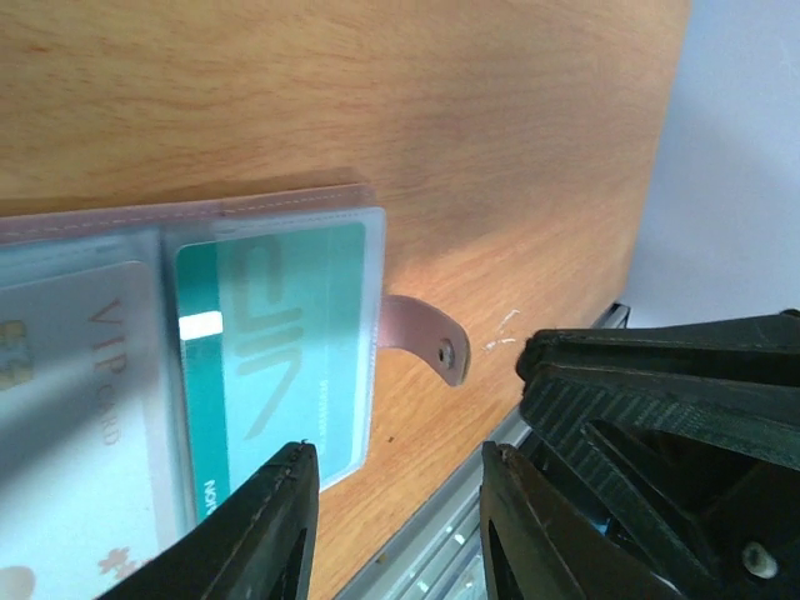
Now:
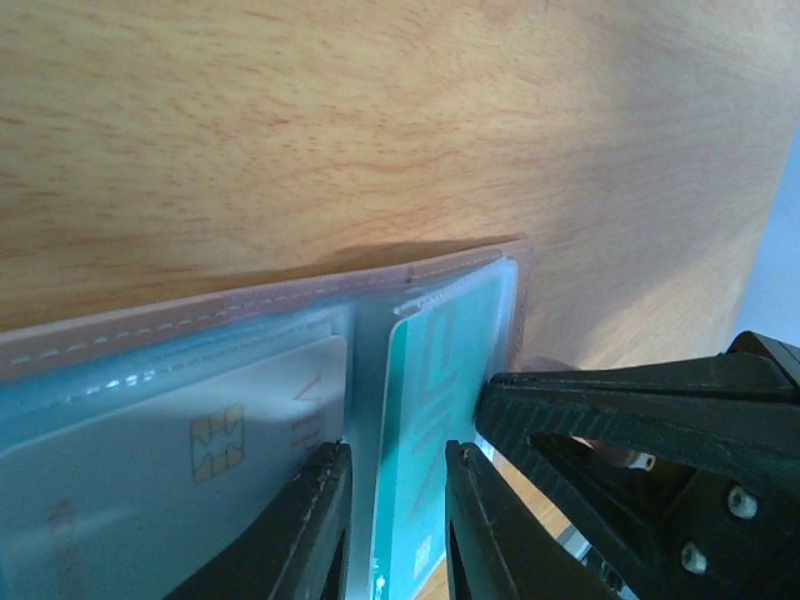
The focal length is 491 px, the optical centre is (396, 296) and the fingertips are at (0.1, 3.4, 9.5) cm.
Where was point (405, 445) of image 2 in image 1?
[227, 365]
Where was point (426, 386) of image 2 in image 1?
[248, 314]
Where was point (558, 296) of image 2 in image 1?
[413, 240]
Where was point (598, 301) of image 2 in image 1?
[462, 247]
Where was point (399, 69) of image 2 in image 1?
[181, 4]
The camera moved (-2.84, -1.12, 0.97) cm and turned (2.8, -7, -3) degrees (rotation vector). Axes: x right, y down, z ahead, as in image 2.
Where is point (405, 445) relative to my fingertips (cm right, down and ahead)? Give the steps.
Same point in image 1: (227, 365)
Lens distortion: small
Corrected for the turn = (227, 365) rotated by (-2.8, 7, 3) degrees = (287, 380)
Parallax in x = 287 - 405 = -118 px
Pixels from centre = 287 - 396 = -109 px
Depth = (focal length * move right - pixels from centre * move ahead) / parallax = (491 * (-2.84) - (-109) * 0.97) / (-118) = (-1394.44 - (-105.73)) / (-118) = -1288.71 / (-118) = 10.9 cm
Right of the camera = (x - centre x) * depth / focal length = (405 - 396) * 10.9 / 491 = 0.2 cm
Down from the camera = (y - centre y) * depth / focal length = (445 - 296) * 10.9 / 491 = 3.3 cm
From the fingertips = (right, down, depth) - fingertips = (0.2, 3.3, 10.9) - (0.1, 3.4, 9.5) = (0.1, -0.1, 1.4) cm
If I closed now, would that point be between the fingertips? maybe
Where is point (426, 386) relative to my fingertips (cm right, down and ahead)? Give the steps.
Same point in image 1: (248, 314)
Lens distortion: small
Corrected for the turn = (248, 314) rotated by (-2.8, 7, 3) degrees = (310, 331)
Parallax in x = 310 - 426 = -116 px
Pixels from centre = 310 - 396 = -86 px
Depth = (focal length * move right - pixels from centre * move ahead) / parallax = (491 * (-2.84) - (-86) * 0.97) / (-116) = (-1394.44 - (-83.42)) / (-116) = -1311.02 / (-116) = 11.3 cm
Right of the camera = (x - centre x) * depth / focal length = (426 - 396) * 11.3 / 491 = 0.7 cm
Down from the camera = (y - centre y) * depth / focal length = (386 - 296) * 11.3 / 491 = 2.1 cm
From the fingertips = (right, down, depth) - fingertips = (0.7, 2.1, 11.3) - (0.1, 3.4, 9.5) = (0.6, -1.3, 1.8) cm
If I closed now, would that point be between the fingertips? no
